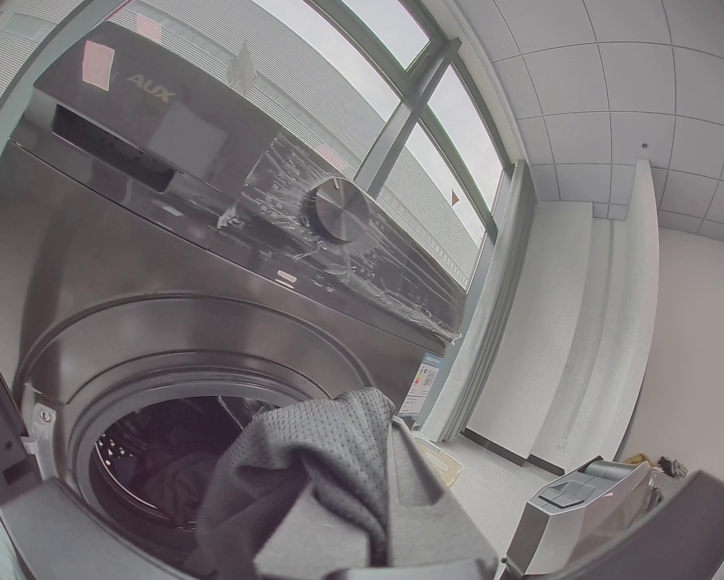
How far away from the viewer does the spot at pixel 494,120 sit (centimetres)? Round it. 166
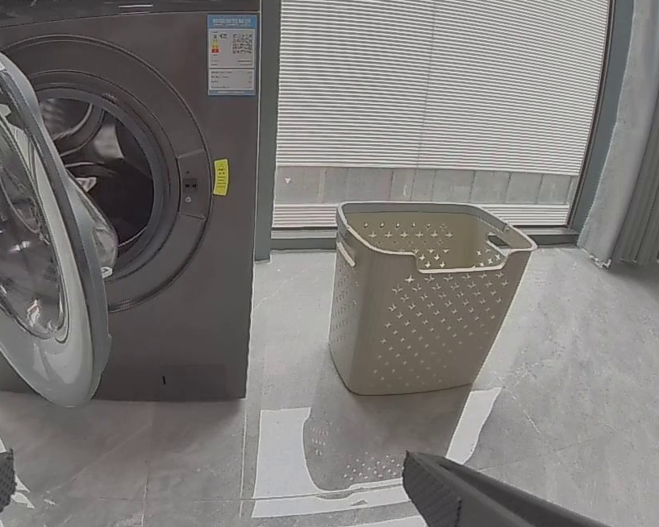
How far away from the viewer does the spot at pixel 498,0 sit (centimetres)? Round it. 131
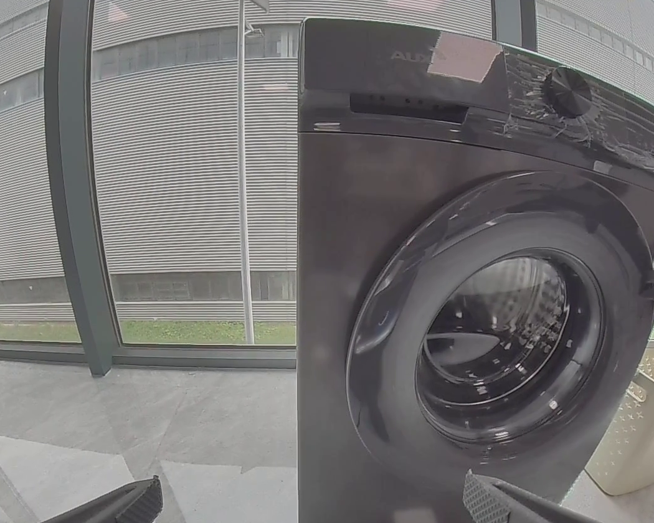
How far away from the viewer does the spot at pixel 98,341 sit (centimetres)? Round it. 100
